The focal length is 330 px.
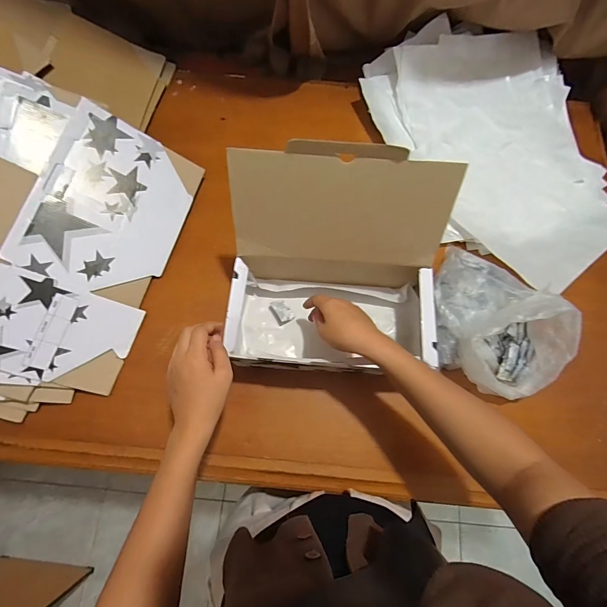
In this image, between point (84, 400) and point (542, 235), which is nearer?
point (84, 400)

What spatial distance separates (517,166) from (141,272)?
0.701 meters

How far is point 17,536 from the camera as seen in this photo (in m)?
1.074

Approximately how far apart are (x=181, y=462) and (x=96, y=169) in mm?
461

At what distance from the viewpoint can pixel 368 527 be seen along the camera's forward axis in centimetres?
34.0

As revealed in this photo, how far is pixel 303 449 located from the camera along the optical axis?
1.615 ft

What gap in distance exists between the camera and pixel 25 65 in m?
0.580

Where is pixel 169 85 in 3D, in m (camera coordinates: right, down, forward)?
(-0.273, -0.444, 0.678)

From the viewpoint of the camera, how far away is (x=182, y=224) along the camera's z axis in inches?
22.92

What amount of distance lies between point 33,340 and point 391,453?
1.872 feet

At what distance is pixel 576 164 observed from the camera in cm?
61.6

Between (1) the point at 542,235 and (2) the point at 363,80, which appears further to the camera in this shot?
(2) the point at 363,80

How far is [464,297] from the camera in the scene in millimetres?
485

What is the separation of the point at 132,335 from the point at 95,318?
0.059m

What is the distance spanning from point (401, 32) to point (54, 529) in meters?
1.675

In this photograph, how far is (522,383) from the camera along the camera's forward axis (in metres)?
0.495

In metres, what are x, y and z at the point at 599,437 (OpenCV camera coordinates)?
(0.450, 0.204, 0.504)

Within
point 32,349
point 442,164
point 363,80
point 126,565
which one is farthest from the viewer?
point 363,80

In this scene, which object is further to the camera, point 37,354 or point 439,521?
point 439,521

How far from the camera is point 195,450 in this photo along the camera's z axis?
342 millimetres

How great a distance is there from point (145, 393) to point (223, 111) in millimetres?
559

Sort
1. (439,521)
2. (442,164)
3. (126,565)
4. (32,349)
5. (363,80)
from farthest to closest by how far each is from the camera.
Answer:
(439,521) > (363,80) > (32,349) > (442,164) > (126,565)

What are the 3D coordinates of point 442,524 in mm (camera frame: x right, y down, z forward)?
(467, 742, 1116)
